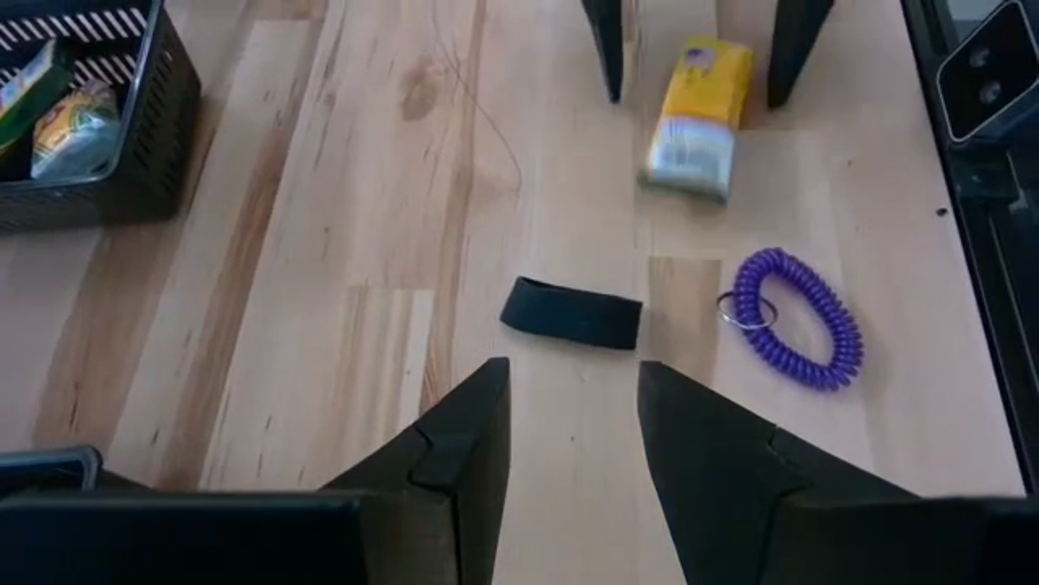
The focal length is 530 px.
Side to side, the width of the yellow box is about 0.034m.
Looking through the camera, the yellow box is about 0.232m away.
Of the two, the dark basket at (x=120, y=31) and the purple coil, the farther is the dark basket.
